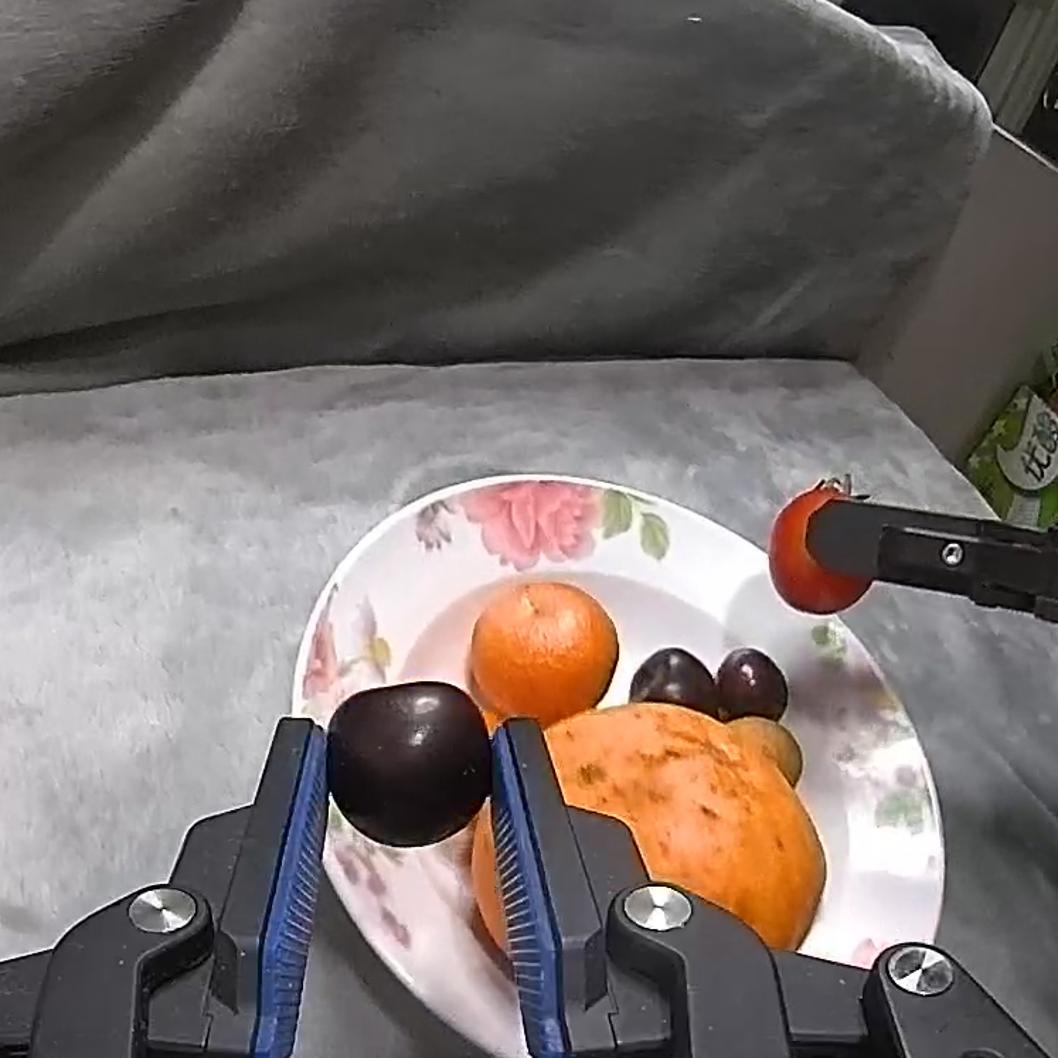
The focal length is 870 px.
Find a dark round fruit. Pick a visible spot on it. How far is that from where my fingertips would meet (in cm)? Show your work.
Where the fingertips would meet: pixel (408, 748), depth ≈ 13.1 cm
Dark round fruit: pixel (407, 771), depth ≈ 11.6 cm
Forward = object depth - fingertip depth = 11.6 - 13.1 = -1.5 cm
Right of the fingertips ≈ 0.0 cm
Down from the fingertips ≈ -0.1 cm
Straight-line distance = √(forward² + right² + down²) = √((-1.5)² + 0.0² + (-0.1)²) = 1.5 cm
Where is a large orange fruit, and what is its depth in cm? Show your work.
Location: (540, 656)
Edge pixels: (469, 653), (618, 653)
Apparent size = 618 - 469 = 149 px
Real size ≈ 3.7 cm
Distance = focal length · real size / apparent size = 870 · 3.7 / 149 = 21.6 cm
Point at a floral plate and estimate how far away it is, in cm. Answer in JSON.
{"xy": [674, 579], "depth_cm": 25.8}
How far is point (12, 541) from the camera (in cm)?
22.1
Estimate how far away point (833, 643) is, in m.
0.245
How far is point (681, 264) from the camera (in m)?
0.372
